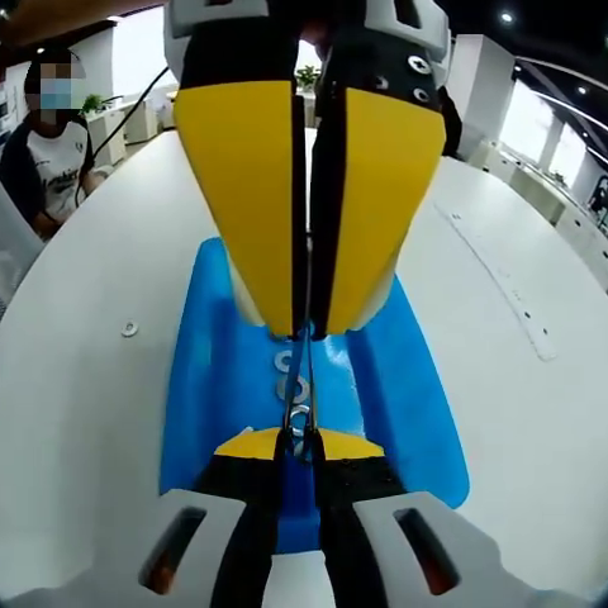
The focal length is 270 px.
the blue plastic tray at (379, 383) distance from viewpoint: 15.7 cm
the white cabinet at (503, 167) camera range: 201.5 cm
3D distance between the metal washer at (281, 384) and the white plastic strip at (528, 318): 28.6 cm
